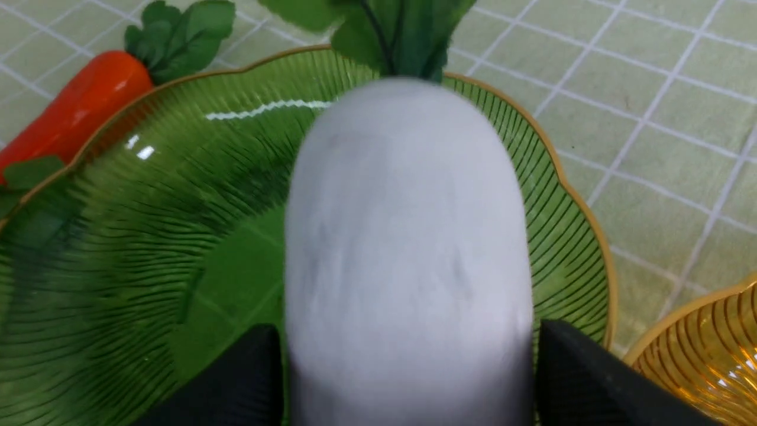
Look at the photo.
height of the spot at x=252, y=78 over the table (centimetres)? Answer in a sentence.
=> Its height is 3.9 centimeters.
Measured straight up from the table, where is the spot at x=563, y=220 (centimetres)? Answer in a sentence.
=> Its height is 3.5 centimeters.
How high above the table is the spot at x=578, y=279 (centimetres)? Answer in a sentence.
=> It's 3.3 centimeters up.
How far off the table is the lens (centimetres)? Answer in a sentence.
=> It's 21.4 centimeters up.
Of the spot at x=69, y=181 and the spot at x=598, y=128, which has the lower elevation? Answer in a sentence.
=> The spot at x=598, y=128 is lower.
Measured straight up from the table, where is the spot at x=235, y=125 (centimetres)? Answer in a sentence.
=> Its height is 2.3 centimeters.
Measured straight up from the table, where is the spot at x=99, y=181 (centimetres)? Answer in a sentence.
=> Its height is 2.8 centimeters.
